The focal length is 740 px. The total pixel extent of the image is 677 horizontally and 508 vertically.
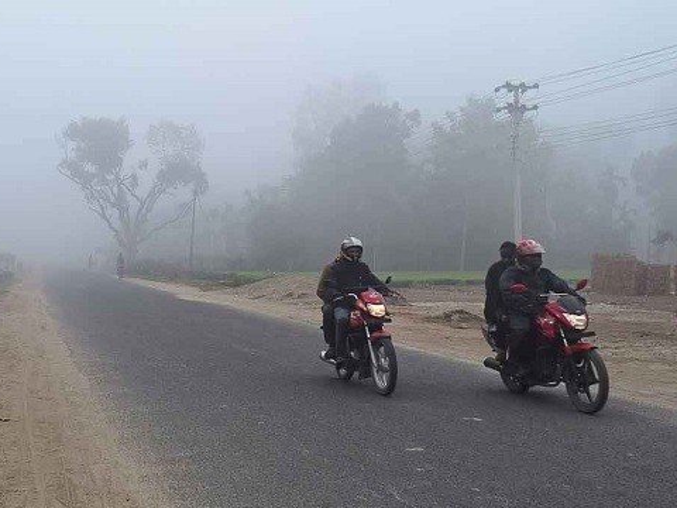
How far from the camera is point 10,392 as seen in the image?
27.8 ft

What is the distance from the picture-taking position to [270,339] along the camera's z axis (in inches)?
550

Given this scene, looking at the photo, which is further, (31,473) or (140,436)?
(140,436)

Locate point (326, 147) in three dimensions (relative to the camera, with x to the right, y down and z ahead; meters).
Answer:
(-1.15, -10.09, 70.25)

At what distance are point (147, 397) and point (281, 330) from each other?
7.73 meters

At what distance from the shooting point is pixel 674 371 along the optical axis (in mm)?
10784

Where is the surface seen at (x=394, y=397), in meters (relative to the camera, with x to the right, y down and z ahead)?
(0.59, 1.52, 7.91)

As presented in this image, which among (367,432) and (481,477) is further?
(367,432)

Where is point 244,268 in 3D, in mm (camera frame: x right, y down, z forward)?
(-8267, 1303, 65039)

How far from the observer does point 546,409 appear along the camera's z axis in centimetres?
735

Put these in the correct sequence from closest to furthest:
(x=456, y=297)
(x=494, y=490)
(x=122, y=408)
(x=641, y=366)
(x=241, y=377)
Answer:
1. (x=494, y=490)
2. (x=122, y=408)
3. (x=241, y=377)
4. (x=641, y=366)
5. (x=456, y=297)

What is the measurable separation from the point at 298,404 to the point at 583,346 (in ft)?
9.37

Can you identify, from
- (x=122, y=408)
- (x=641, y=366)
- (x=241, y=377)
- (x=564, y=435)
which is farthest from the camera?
(x=641, y=366)

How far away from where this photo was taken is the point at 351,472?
203 inches

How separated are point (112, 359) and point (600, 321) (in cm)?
1358

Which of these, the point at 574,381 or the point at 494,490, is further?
the point at 574,381

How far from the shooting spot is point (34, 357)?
37.4 ft

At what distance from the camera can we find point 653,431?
6.47 m

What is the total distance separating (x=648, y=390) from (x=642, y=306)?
18.7 meters

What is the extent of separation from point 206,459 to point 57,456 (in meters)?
1.22

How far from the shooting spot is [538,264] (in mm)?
7931

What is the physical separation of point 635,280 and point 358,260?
2765 centimetres

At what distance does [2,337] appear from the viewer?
14.3 m
